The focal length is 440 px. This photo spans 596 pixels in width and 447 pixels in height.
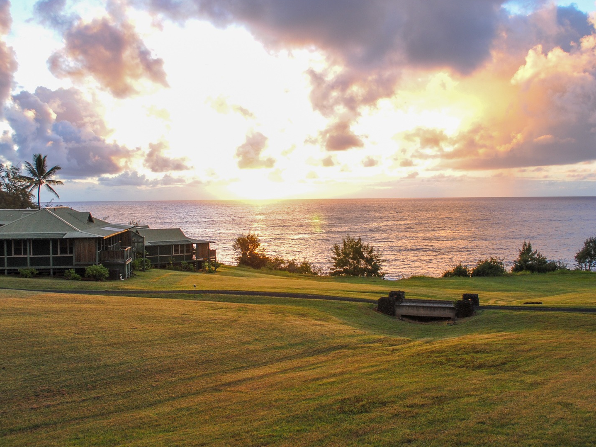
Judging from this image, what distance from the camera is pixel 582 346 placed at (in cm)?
1251

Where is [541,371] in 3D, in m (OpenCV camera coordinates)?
(5.58, 3.39, 10.32)

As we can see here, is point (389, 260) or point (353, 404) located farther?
point (389, 260)

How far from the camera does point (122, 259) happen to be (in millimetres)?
30043

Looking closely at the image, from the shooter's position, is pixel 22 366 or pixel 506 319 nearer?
pixel 22 366

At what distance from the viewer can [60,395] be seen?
875 centimetres

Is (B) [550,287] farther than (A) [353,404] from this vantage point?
Yes

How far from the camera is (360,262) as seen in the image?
53840 mm

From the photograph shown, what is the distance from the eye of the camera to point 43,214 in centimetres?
3112

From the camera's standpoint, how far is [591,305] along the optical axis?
20298mm

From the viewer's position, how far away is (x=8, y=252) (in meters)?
28.9

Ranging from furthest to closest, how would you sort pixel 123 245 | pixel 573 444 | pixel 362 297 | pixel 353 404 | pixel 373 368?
pixel 123 245
pixel 362 297
pixel 373 368
pixel 353 404
pixel 573 444

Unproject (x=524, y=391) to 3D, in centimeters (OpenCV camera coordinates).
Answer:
(455, 338, 906)

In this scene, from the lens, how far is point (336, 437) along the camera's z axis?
725 centimetres

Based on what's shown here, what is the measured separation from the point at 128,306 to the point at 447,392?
12638mm

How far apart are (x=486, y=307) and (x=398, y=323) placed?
496cm

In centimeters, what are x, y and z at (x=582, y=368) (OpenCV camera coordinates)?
(653, 334, 1039)

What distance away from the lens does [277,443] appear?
7.01 m

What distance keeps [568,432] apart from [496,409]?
1175 millimetres

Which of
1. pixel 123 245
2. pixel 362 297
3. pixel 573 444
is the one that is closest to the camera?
pixel 573 444

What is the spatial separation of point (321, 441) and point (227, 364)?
14.6 feet

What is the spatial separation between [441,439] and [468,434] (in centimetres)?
51

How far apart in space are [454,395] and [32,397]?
8.36 meters
